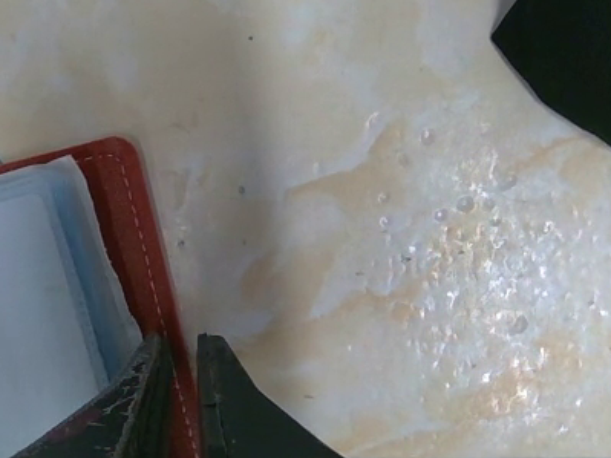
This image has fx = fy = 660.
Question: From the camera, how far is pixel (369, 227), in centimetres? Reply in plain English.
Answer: The depth of pixel (369, 227) is 14.7 centimetres.

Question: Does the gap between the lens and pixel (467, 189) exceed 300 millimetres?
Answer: No.

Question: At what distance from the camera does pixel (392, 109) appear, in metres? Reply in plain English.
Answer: Seen from the camera, pixel (392, 109) lies at a depth of 0.144 metres.

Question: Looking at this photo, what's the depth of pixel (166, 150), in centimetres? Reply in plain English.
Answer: Pixel (166, 150) lies at roughly 14.6 centimetres from the camera.

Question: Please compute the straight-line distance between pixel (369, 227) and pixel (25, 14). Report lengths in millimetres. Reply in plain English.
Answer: The vector from pixel (369, 227) to pixel (25, 14) has a length of 90 millimetres.

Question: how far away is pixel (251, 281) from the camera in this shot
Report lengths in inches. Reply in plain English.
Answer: The camera sees pixel (251, 281) at a depth of 5.9 inches.

